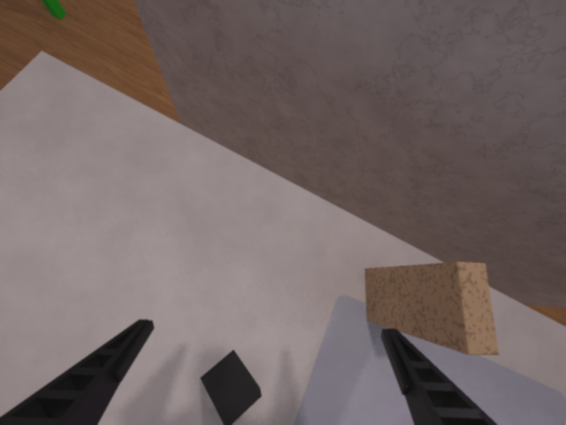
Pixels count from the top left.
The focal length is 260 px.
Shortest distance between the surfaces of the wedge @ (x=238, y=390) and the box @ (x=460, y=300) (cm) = 17 centimeters
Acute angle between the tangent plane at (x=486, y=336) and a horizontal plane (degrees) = 0°
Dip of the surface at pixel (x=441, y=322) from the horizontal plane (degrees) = 90°
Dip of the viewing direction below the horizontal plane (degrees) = 73°
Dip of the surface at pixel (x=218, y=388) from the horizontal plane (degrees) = 23°
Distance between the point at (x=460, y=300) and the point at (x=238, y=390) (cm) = 26 centimeters
